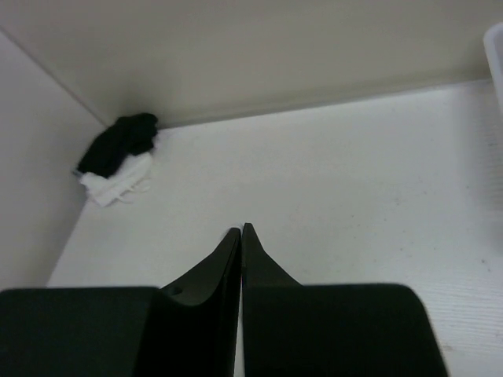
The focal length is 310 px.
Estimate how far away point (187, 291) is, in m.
0.074
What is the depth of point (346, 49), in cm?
58.7
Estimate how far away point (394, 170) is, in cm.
54.4
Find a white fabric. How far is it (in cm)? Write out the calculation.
Position in the image: (104, 190)
Edge pixels: (87, 194), (149, 170)
Apparent size = √((149 − 87)² + (194 − 170)²) = 66 px
Real size ≈ 16.9 cm
Distance from the camera = focal length × real size / apparent size = 310 × 16.9 / 66 = 79.4 cm
